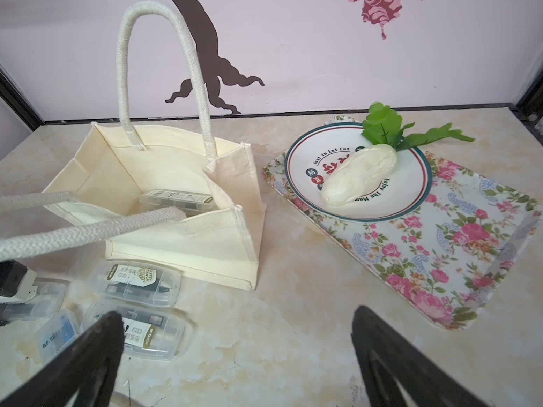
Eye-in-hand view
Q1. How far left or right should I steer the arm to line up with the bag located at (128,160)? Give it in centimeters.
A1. 16.2 left

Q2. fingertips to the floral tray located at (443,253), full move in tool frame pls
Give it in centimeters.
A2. 24.5 right, then 10.2 down, then 16.0 forward

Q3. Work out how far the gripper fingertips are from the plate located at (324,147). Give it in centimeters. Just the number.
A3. 37.3

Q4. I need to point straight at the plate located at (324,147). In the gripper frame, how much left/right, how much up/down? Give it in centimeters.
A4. 14.9 right, then 3.4 down

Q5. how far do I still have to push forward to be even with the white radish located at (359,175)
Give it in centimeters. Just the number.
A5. 22.7

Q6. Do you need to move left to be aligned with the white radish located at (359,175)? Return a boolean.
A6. False

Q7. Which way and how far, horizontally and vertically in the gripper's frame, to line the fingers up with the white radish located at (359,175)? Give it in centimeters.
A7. 16.0 right, then 3.5 down

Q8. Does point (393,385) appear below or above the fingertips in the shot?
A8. Below

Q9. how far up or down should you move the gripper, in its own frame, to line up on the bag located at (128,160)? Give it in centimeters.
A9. 3.0 down

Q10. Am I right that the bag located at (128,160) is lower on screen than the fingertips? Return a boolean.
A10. False

